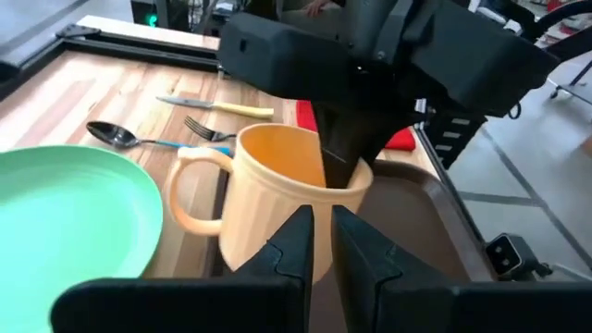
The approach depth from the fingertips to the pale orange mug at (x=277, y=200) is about 0.05 metres.
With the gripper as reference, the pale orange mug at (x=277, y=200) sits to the left.
